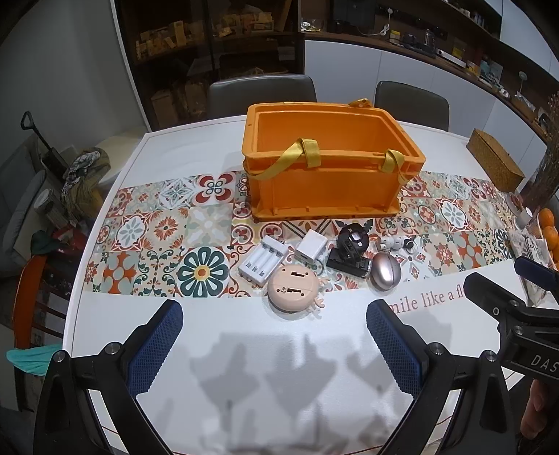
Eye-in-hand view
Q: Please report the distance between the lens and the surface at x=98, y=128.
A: 115.2 centimeters
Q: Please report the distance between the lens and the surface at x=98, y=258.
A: 36.2 centimeters
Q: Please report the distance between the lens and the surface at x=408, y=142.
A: 32.8 centimeters
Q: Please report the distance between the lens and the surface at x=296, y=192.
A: 36.4 centimeters
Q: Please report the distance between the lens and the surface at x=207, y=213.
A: 42.3 centimeters
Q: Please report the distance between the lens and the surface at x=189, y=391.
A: 23.7 centimeters
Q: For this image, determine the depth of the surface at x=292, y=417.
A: 22.0 centimeters
